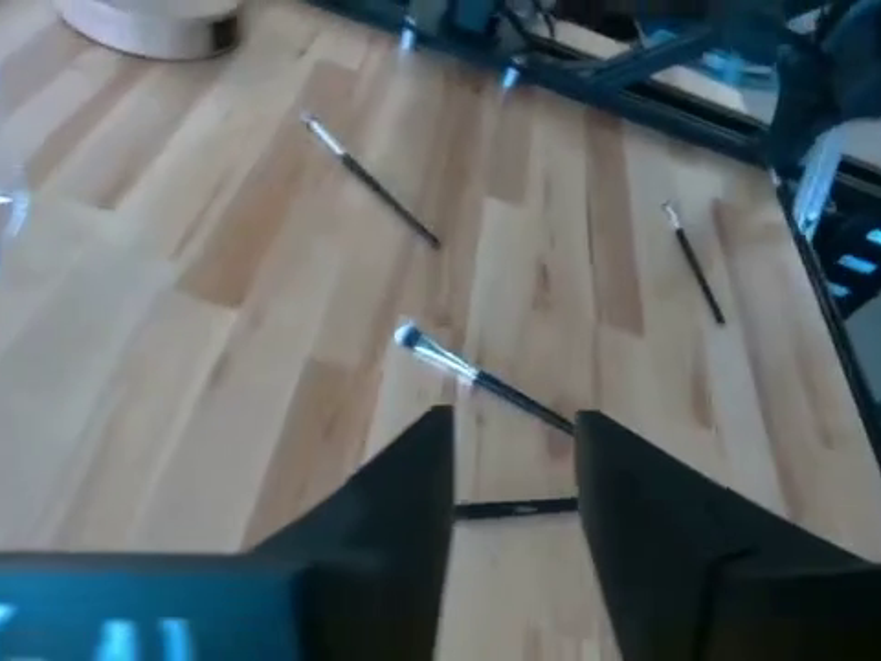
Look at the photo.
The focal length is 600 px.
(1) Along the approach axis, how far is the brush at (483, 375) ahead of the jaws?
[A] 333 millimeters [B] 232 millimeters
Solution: [B]
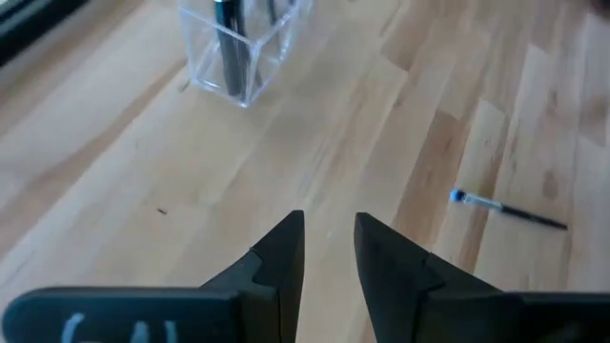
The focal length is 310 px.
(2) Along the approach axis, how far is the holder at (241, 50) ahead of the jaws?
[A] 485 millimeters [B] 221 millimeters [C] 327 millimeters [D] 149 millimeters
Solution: [D]
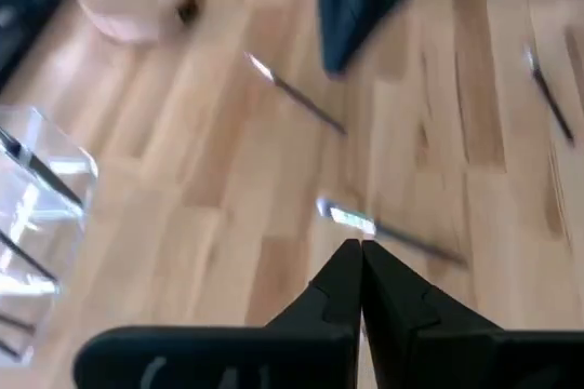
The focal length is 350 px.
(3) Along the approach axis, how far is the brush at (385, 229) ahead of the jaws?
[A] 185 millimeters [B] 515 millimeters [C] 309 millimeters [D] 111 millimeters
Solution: [A]
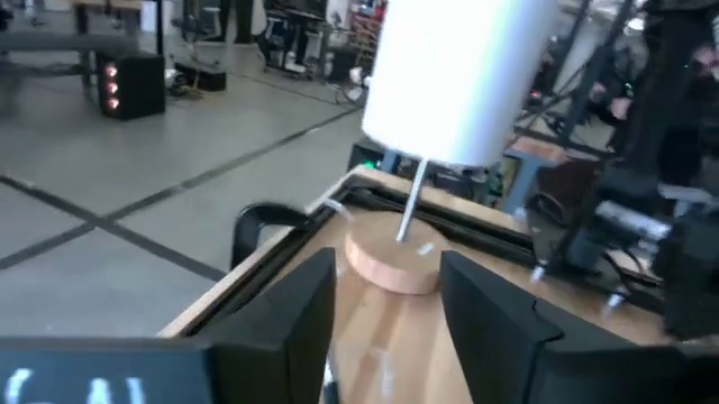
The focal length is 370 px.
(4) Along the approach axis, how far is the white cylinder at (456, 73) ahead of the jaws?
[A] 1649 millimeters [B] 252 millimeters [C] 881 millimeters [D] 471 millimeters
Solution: [B]
